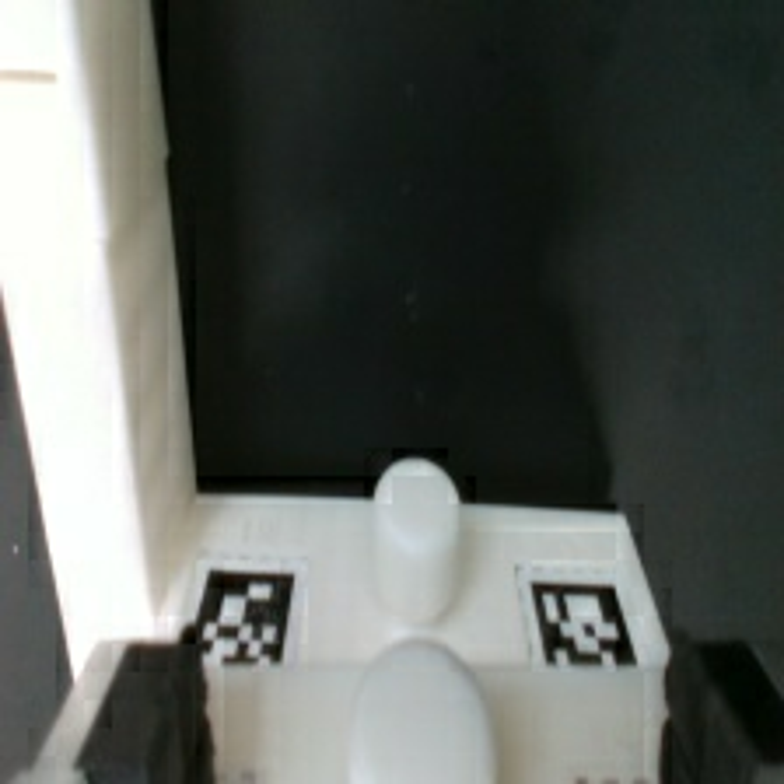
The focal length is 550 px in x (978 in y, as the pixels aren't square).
How wide must the gripper open to fit around the rounded white knob at <418, 509>, in inches? About 0.7 in.
Work out how far the rounded white knob at <418, 509> is from the camera's viewpoint. Measure in inches. About 4.7 in.
